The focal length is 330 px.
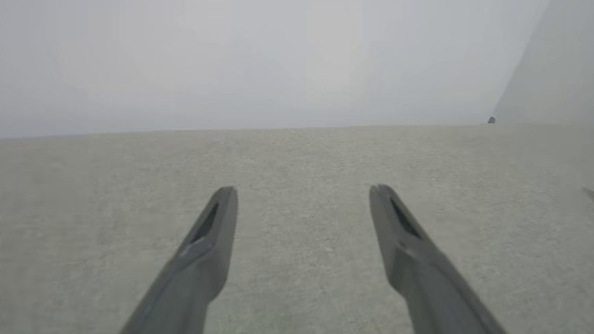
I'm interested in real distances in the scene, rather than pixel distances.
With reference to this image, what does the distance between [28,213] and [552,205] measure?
402 mm

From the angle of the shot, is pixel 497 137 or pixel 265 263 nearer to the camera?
pixel 265 263

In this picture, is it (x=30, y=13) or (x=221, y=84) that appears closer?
(x=30, y=13)

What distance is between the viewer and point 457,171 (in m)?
0.303

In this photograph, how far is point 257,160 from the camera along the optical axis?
0.941 feet

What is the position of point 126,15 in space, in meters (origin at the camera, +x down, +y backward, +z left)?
(-0.173, -0.370, 0.195)

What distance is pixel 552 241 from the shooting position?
239mm

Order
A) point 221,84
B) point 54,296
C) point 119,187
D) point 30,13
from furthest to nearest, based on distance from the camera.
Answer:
point 221,84 > point 30,13 > point 119,187 > point 54,296

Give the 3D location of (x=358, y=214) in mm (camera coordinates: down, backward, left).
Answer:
(34, -240, -44)

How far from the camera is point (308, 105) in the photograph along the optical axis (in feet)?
1.680

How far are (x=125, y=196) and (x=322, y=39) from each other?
32.9cm

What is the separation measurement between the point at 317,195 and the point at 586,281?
0.189 m

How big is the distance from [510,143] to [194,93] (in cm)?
39.7

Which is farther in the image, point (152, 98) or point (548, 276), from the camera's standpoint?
point (152, 98)

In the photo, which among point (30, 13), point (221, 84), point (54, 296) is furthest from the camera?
point (221, 84)

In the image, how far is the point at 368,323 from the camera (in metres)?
0.179

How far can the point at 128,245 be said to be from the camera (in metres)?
0.210

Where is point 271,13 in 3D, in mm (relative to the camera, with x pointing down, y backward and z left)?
(-195, -412, 32)

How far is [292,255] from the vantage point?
208 mm

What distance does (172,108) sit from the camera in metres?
0.454

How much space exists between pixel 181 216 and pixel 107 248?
46mm

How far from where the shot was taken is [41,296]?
7.09 inches

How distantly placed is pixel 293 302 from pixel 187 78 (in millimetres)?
348
